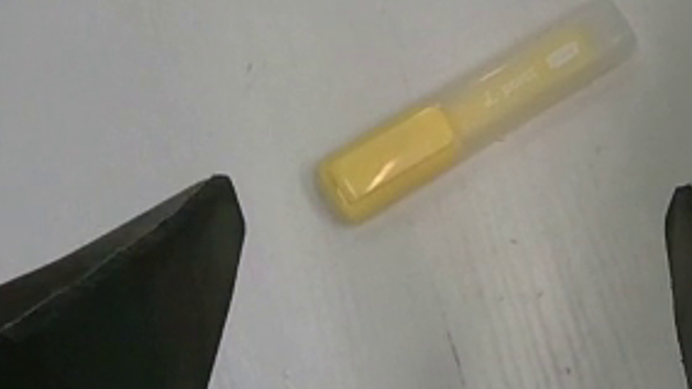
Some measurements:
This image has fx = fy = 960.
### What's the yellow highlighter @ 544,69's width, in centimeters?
My estimate is 2.4 cm.

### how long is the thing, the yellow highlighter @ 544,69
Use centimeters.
It comes to about 12.0 cm.

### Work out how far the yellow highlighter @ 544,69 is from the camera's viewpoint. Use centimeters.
The yellow highlighter @ 544,69 sits about 32.2 cm away.

